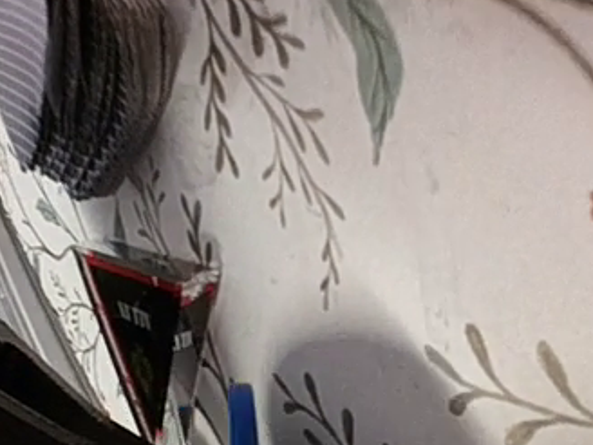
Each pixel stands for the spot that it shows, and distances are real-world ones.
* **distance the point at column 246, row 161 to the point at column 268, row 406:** 4.9 cm.
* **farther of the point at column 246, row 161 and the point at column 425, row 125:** The point at column 246, row 161.
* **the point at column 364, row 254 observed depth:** 9.1 cm.
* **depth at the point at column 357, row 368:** 9.6 cm.
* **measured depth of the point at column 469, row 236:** 7.5 cm.
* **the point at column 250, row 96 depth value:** 10.6 cm.
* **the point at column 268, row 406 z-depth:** 12.0 cm.
